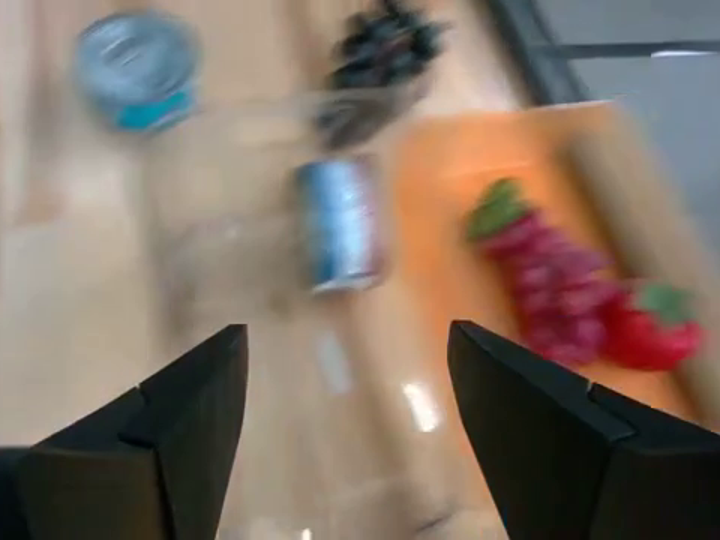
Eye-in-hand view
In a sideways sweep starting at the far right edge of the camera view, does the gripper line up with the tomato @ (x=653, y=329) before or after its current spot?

before

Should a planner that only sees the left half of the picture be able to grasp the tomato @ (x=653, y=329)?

no

